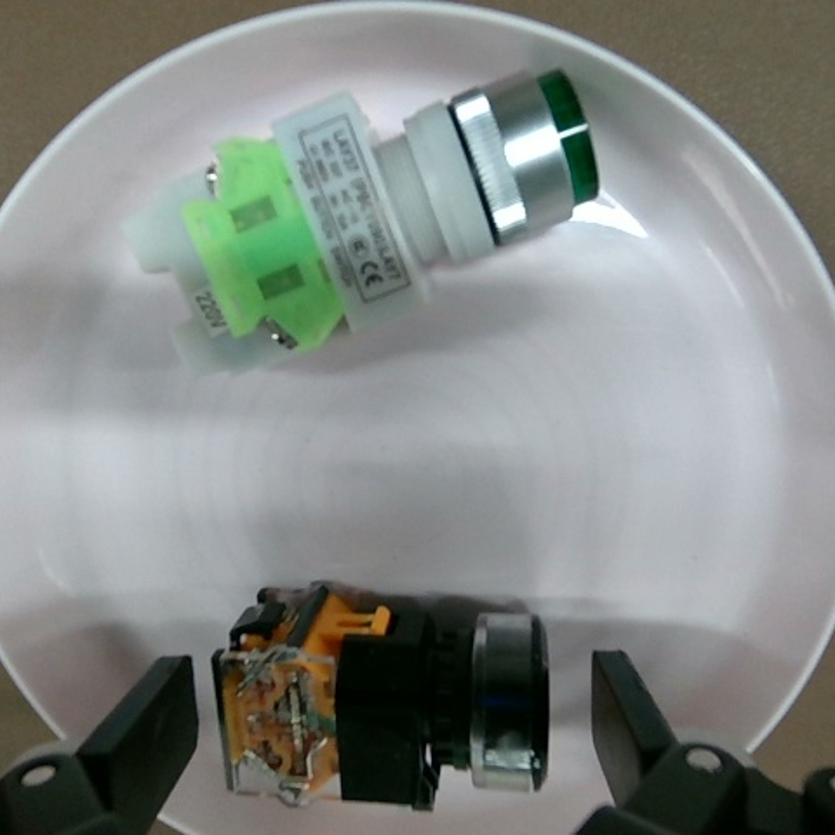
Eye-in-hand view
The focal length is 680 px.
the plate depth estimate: 14 centimetres
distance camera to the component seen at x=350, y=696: 13 centimetres
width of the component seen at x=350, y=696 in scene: 4 centimetres
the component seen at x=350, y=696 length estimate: 7 centimetres
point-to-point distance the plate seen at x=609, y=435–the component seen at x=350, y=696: 8 centimetres
